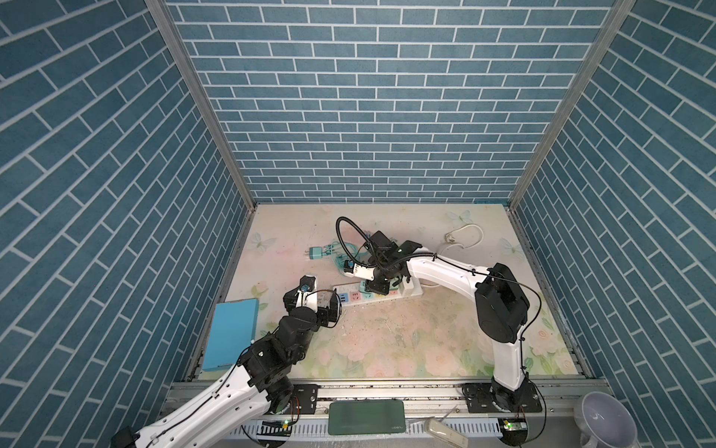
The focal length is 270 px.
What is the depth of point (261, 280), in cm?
98.9
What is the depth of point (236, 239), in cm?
116.7
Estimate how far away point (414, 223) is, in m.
1.177
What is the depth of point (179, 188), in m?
0.813
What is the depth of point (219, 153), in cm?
103.8
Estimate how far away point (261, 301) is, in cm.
94.1
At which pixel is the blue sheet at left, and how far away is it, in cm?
(232, 328), 85.0 cm
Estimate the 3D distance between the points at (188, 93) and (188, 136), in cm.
13.8
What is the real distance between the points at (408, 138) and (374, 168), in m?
0.184
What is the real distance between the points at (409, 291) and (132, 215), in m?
0.769
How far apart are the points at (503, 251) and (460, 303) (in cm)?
30.8
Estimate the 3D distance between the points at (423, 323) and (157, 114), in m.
0.977
